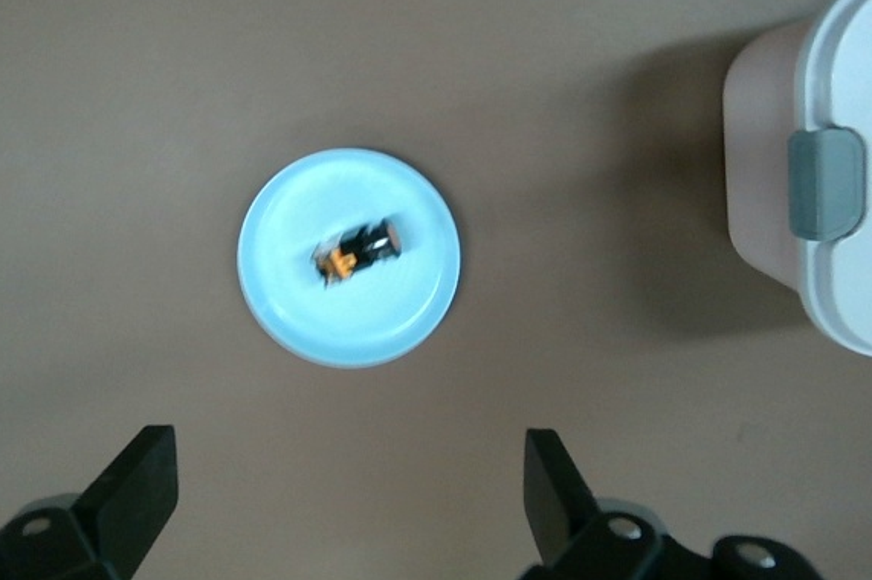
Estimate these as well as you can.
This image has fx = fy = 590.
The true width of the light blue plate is 186 millimetres.
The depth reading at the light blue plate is 522 millimetres.
